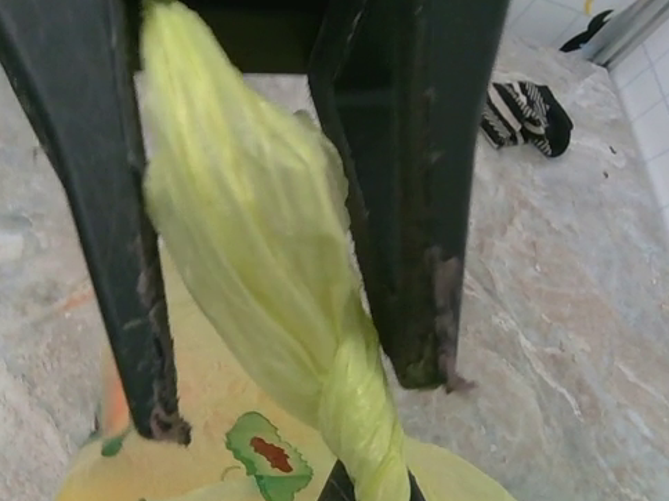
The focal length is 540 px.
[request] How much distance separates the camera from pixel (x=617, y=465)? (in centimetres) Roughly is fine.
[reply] 45 cm
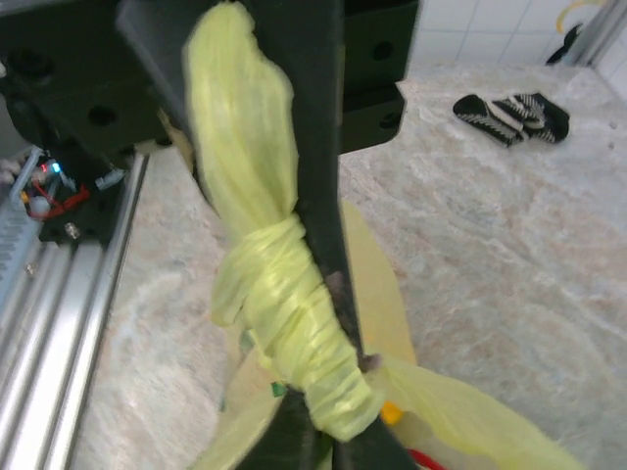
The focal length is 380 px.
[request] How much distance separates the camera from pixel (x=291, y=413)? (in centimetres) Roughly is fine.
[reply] 7 cm
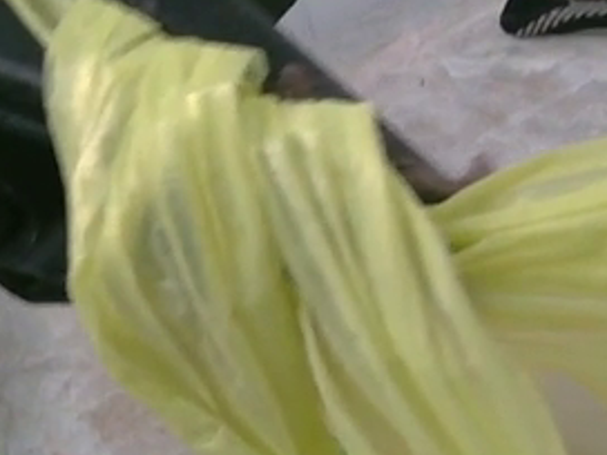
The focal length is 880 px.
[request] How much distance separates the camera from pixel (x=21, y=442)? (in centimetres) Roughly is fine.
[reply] 47 cm
